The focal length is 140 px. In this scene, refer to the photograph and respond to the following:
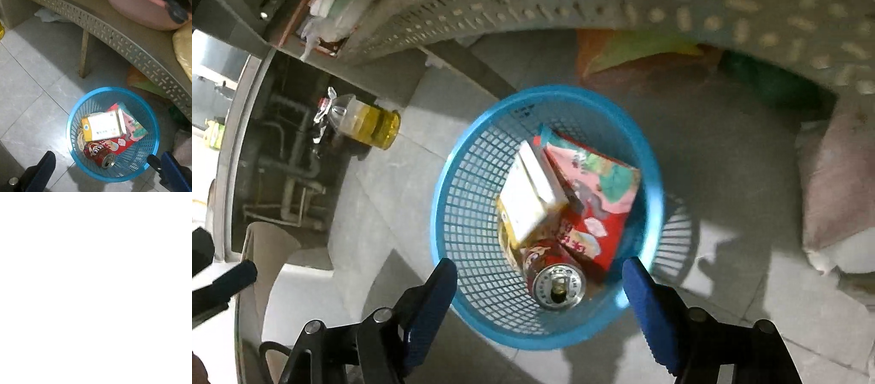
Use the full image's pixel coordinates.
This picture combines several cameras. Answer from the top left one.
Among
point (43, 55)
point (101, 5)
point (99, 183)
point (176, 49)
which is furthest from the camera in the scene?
point (43, 55)

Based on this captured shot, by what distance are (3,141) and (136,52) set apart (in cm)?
59.0

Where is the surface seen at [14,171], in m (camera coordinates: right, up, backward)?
(-0.344, -0.291, -0.425)

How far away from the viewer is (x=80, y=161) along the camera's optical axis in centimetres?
30.4

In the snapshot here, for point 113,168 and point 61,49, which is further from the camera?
point 61,49

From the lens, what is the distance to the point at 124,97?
40.1cm

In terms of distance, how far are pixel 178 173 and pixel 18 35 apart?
36.92 inches

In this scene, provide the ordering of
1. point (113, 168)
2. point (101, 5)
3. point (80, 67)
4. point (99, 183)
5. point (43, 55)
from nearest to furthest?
1. point (101, 5)
2. point (113, 168)
3. point (99, 183)
4. point (80, 67)
5. point (43, 55)

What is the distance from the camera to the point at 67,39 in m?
0.708

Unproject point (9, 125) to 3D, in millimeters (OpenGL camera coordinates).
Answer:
(-379, -110, -499)

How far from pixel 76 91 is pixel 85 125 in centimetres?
23.2

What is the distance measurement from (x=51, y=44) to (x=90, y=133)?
0.544 m

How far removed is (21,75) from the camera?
59.3cm

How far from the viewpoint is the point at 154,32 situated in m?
0.280

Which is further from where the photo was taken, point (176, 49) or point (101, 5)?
point (101, 5)

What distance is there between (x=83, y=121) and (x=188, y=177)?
35.3cm

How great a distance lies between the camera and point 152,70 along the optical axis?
0.270 m

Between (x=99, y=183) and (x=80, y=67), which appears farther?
(x=80, y=67)

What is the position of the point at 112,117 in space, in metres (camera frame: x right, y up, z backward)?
(0.047, -0.062, -0.384)

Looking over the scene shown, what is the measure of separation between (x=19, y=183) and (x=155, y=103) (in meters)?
0.657

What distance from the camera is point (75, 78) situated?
2.033 ft

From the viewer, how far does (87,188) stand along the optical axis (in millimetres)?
444

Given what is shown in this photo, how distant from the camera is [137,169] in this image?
32.2cm
